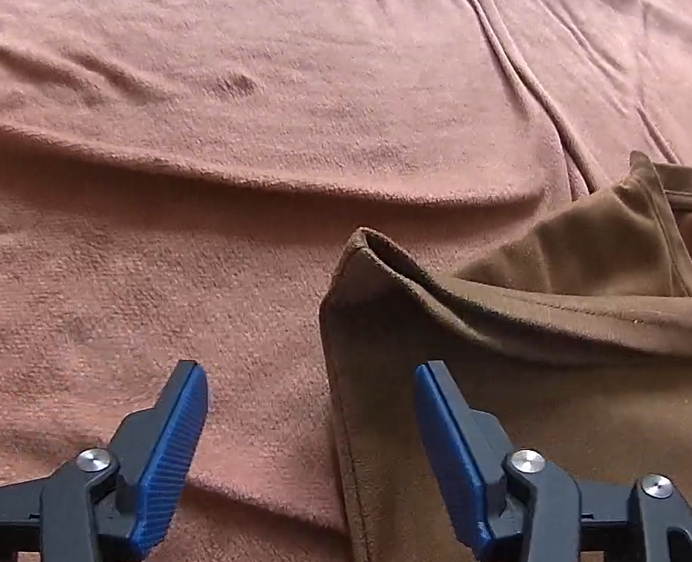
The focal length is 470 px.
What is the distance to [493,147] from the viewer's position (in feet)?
0.673

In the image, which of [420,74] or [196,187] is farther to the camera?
[420,74]

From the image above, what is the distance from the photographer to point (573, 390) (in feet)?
0.499

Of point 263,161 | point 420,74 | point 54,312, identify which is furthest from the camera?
point 420,74

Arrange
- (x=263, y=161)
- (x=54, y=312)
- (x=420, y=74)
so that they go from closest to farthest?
(x=54, y=312), (x=263, y=161), (x=420, y=74)

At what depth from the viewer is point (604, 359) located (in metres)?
0.156

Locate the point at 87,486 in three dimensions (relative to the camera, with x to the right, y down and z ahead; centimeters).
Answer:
(-4.5, 3.8, 6.7)

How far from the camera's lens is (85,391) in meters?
0.133

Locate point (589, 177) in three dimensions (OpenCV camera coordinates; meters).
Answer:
(0.122, -0.049, 0.204)

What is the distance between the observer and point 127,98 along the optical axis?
0.185m

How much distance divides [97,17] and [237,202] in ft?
0.533

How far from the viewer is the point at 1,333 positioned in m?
0.134

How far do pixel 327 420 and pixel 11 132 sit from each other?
0.171m

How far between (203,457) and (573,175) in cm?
20.0

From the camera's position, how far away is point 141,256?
0.156m

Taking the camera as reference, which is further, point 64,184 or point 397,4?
point 397,4

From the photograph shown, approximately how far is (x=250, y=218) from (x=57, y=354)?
0.086m

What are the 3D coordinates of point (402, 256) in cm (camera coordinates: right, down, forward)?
(1.7, -0.7, 13.7)

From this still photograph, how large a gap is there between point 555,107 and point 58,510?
26.0 cm

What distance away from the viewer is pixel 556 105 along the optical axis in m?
0.219

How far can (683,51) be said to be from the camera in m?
0.294

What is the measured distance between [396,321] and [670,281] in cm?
13.6
